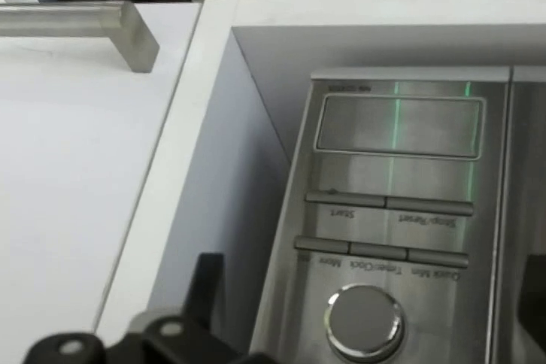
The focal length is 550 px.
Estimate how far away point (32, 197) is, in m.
0.266
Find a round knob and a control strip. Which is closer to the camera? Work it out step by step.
Round knob: pixel (364, 322), depth: about 20.0 cm
Control strip: pixel (374, 227), depth: about 23.0 cm
Compare the depths: 20.0 < 23.0
Closer: round knob
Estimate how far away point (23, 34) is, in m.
0.275
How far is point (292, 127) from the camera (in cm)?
35.7
